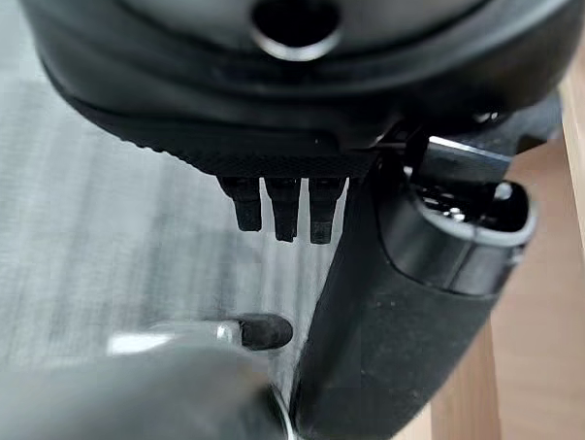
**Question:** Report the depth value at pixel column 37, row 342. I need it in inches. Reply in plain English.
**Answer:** From where the picture was taken, pixel column 37, row 342 is about 20.3 inches away.

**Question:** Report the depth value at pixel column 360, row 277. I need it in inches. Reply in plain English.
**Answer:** From where the picture was taken, pixel column 360, row 277 is about 2.5 inches away.

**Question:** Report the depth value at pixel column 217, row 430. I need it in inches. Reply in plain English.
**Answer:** From where the picture was taken, pixel column 217, row 430 is about 5.4 inches away.

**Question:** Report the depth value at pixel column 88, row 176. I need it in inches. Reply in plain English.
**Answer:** From where the picture was taken, pixel column 88, row 176 is about 23.5 inches away.

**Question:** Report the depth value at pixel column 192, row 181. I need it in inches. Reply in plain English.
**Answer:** From where the picture was taken, pixel column 192, row 181 is about 24.9 inches away.

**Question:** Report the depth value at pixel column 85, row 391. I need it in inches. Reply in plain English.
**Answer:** From where the picture was taken, pixel column 85, row 391 is about 5.1 inches away.

